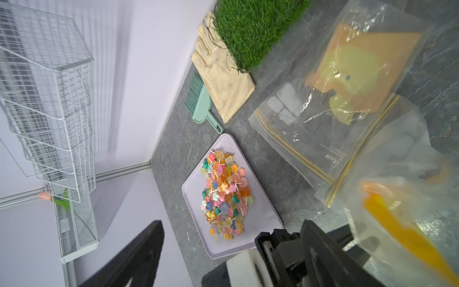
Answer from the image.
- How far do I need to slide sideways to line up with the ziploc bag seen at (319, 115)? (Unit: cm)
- 14.8 centimetres to the right
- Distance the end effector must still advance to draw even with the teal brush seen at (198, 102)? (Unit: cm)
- 42.0 centimetres
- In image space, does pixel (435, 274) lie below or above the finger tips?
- below
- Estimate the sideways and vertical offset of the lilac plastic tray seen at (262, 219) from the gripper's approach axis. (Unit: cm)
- 7.4 centimetres to the right / 24.4 centimetres down
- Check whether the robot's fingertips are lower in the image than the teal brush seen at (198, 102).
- yes
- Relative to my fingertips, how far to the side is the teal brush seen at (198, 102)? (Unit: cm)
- 10.0 centimetres to the left
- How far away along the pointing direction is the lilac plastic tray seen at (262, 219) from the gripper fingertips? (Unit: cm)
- 20.4 centimetres
